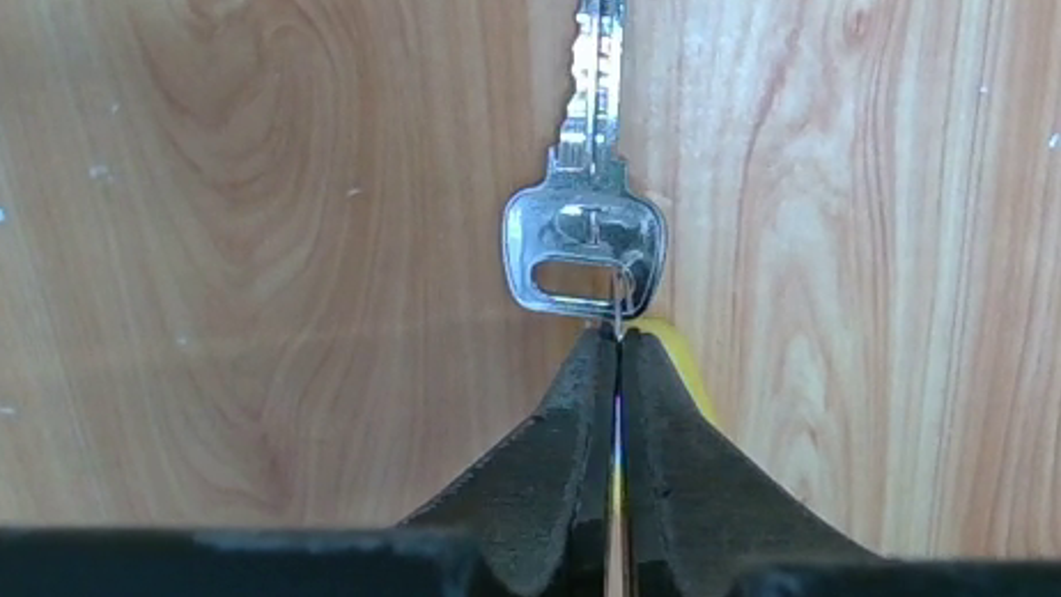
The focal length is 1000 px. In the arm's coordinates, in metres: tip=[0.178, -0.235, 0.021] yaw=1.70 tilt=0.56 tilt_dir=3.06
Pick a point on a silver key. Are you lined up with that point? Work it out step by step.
Silver key: at (579, 219)
Spot straight below the gripper: (610, 318)
Offset right in the image ≈ -0.005 m
Offset up in the image ≈ 0.018 m
Image right, in the arm's axes = (cos(yaw), sin(yaw)) = (cos(1.70), sin(1.70)) = (-0.129, 0.992)
Image up, in the arm's axes = (-sin(yaw), cos(yaw)) = (-0.992, -0.129)
Move = offset right × image right + offset up × image up = -0.005 × (-0.129, 0.992) + 0.018 × (-0.992, -0.129) = (-0.017, -0.007) m
Goal = tip + move = (0.178, -0.235) + (-0.017, -0.007) = (0.161, -0.242) m
Length of the move = √((-0.017)² + (-0.007)²) = 0.018 m
Lined up (within 0.02 m)? 0.018 < 0.02, so yes
